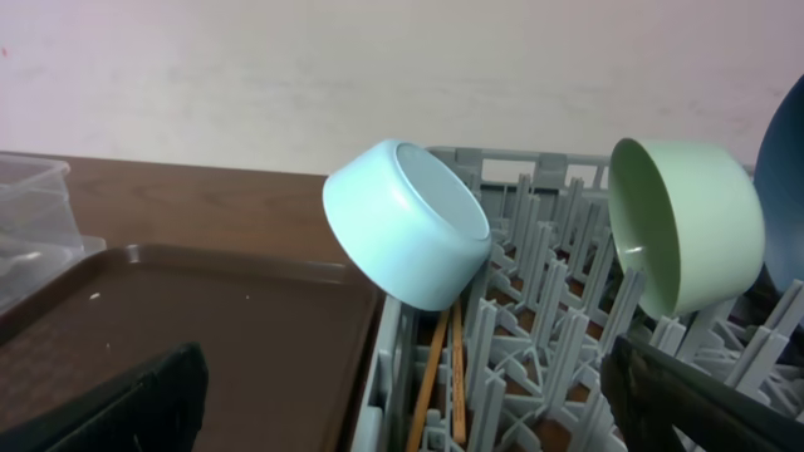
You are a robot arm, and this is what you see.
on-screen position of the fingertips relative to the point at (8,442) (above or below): Above.
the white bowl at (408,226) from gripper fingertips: 0.124 metres.
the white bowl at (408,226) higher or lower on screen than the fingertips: Higher.
